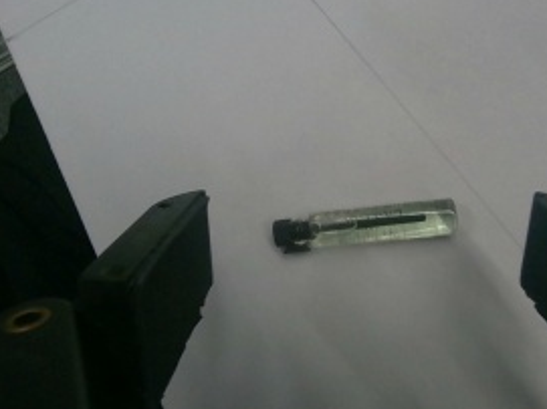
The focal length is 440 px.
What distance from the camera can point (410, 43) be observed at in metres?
0.146

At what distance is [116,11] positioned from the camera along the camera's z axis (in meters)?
0.180

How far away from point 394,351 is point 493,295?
32 mm

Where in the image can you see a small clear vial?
(364, 226)

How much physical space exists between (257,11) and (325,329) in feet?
0.384

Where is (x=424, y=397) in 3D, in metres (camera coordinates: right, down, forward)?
(0.040, 0.052, 0.113)

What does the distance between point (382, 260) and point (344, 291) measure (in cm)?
1.4

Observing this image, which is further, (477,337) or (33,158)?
(33,158)

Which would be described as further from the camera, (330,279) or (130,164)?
(130,164)

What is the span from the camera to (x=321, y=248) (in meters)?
0.132

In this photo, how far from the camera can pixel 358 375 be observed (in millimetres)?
119

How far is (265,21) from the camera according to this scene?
16.2 centimetres

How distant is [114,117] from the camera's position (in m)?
0.164

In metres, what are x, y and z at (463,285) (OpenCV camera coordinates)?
(0.054, 0.023, 0.119)

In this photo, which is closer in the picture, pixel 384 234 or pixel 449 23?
pixel 384 234

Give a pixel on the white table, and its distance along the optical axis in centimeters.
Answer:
(505, 77), 13.4 centimeters

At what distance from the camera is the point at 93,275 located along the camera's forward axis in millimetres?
67

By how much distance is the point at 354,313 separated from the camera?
0.124m

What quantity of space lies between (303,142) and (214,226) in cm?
3.9
